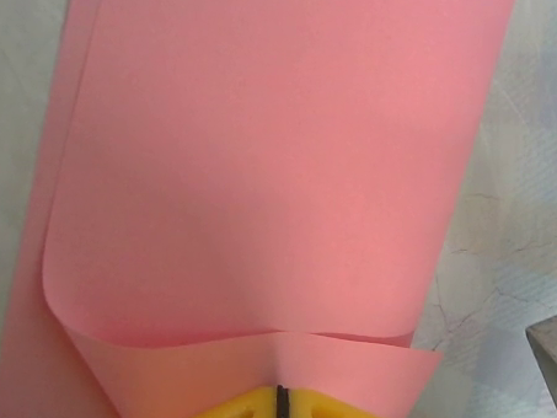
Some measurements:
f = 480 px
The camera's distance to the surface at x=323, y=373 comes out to 103 mm.
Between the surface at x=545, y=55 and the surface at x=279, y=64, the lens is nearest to the surface at x=279, y=64.
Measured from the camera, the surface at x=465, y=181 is 135 mm away.
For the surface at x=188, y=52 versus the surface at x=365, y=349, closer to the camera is the surface at x=188, y=52.
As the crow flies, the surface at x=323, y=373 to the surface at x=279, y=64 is 64 mm.
